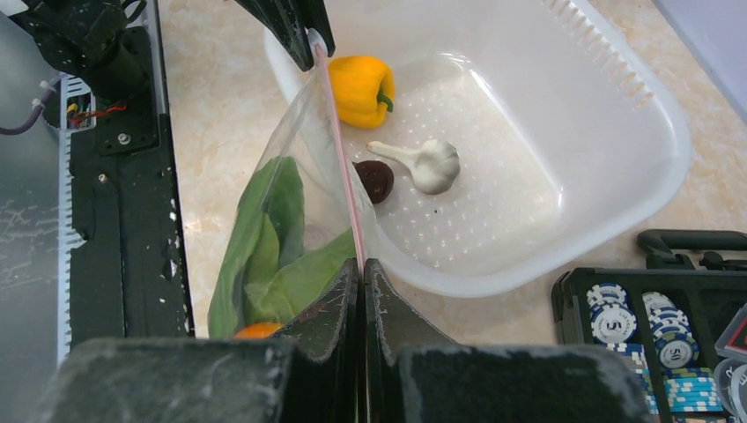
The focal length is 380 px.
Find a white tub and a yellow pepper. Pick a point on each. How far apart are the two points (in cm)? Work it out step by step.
White tub: at (528, 85), depth ≈ 43.6 cm
Yellow pepper: at (361, 77), depth ≈ 41.4 cm
Difference in the image plane ≈ 19.1 cm
Depth difference = 43.6 - 41.4 = 2.2 cm
Straight-line distance = √(difference in the image plane² + depth difference²) = √(19.1² + 2.2²) = 19.2 cm
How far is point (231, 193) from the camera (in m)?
0.45
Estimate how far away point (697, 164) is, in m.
0.46
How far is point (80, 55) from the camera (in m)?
0.39
